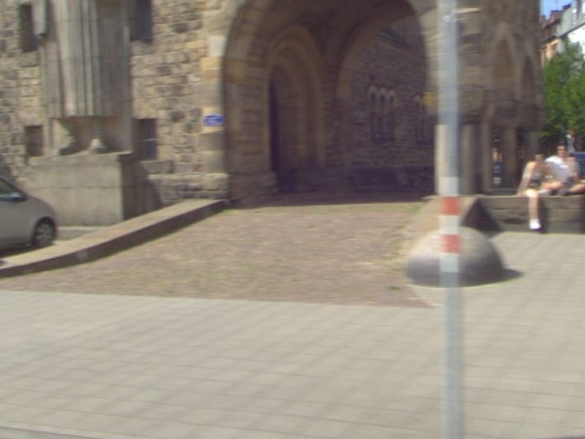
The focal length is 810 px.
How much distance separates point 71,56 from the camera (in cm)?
1777

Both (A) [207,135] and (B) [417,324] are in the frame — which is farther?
(A) [207,135]

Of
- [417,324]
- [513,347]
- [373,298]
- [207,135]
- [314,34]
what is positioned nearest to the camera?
[513,347]

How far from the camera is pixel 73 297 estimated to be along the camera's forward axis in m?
10.4

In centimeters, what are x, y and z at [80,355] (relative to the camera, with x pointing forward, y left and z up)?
(727, 186, -114)

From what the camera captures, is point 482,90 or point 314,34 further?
point 314,34

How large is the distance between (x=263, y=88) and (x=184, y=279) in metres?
8.00

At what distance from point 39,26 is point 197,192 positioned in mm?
5114

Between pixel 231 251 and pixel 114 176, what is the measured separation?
5.40 metres

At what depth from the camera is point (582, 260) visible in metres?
11.0

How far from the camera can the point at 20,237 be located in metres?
15.1

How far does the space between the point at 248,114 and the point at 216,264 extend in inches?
241

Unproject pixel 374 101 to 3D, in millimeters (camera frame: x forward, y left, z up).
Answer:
(29917, -3074, 4206)

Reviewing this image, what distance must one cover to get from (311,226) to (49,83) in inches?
310

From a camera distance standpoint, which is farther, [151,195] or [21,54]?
[21,54]

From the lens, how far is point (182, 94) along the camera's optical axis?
17249 mm

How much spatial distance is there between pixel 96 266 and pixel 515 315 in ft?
22.7

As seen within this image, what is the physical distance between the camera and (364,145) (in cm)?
2866

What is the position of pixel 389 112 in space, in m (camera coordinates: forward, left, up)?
(31.88, -3.88, 4.07)

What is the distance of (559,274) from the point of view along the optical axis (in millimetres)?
10060

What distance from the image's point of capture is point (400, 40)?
32.7 m

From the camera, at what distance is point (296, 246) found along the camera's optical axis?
1311 centimetres

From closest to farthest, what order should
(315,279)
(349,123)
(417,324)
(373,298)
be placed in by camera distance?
(417,324), (373,298), (315,279), (349,123)
